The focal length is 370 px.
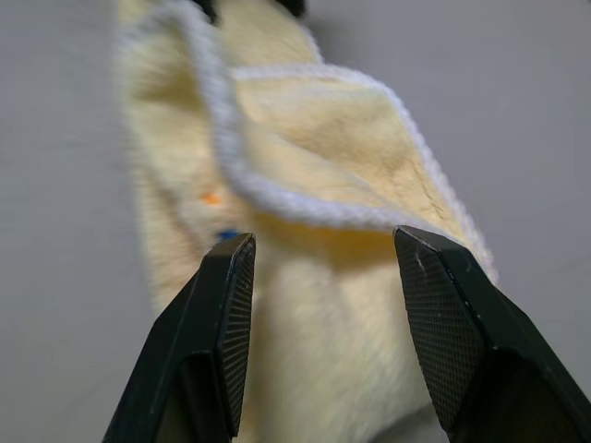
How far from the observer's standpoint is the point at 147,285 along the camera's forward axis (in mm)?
133

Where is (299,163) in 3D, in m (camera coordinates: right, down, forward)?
(0.003, -0.020, 0.131)

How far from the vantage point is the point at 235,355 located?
7.2cm

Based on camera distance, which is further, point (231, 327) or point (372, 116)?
point (372, 116)

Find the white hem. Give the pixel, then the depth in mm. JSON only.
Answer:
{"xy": [277, 194], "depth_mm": 104}

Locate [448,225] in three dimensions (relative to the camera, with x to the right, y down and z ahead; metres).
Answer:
(0.072, 0.002, 0.166)

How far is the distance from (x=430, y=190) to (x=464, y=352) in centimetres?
12.9

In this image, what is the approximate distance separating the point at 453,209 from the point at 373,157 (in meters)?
0.047

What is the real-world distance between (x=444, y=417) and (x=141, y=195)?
124mm

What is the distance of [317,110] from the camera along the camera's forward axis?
0.158 metres

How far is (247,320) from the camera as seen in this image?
8.4cm

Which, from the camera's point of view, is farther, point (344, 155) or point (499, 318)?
point (344, 155)

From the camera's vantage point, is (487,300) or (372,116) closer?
(487,300)

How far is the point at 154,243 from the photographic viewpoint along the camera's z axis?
0.442 feet

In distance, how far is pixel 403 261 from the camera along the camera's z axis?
9.5 cm

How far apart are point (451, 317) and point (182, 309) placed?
0.051 meters

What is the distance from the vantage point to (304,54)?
0.201 m

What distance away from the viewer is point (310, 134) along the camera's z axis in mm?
151
